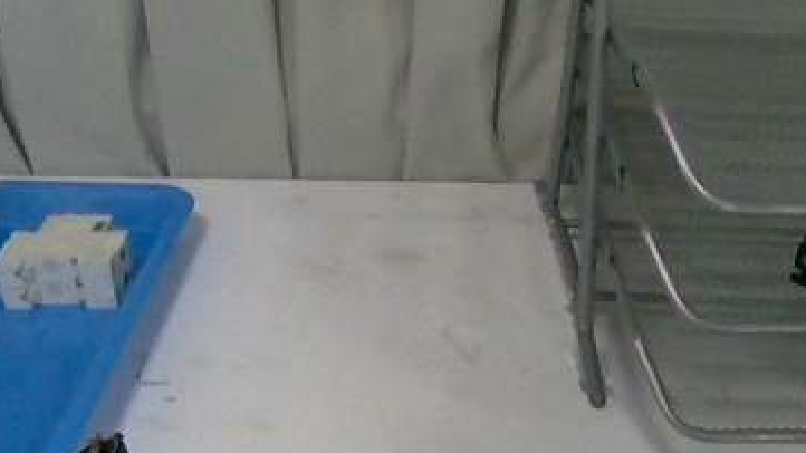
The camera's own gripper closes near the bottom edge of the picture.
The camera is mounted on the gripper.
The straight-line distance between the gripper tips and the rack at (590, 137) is forty-three centimetres.
